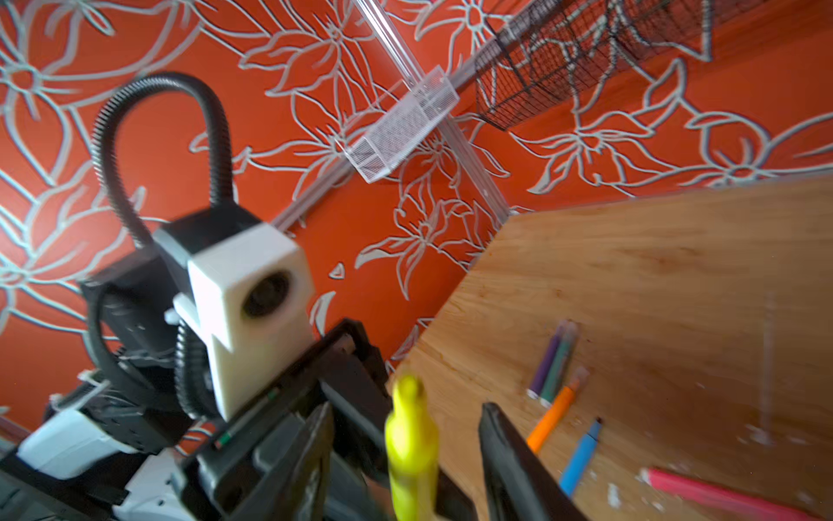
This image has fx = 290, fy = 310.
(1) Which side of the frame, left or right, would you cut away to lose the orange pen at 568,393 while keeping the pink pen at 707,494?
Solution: Left
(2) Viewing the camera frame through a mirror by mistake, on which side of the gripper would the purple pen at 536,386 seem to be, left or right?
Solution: Left
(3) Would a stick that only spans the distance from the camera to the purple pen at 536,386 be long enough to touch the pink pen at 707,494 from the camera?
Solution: Yes
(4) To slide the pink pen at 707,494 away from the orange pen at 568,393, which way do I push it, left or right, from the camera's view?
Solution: Right
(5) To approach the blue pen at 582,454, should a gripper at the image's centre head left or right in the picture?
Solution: Right
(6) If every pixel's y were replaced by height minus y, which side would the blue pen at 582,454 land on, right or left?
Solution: Right
